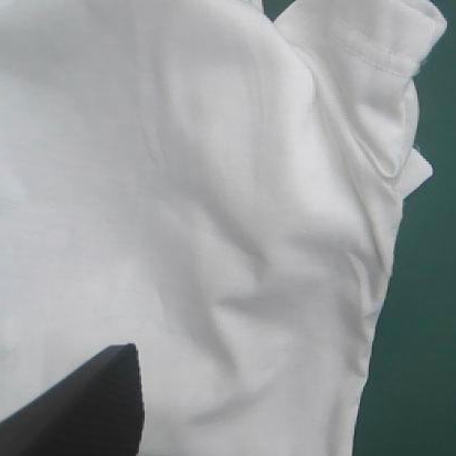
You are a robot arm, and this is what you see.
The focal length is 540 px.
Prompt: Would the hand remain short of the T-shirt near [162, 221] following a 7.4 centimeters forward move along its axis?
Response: Yes.

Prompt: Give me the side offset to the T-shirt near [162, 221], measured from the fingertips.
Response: 6.5 centimeters to the left.

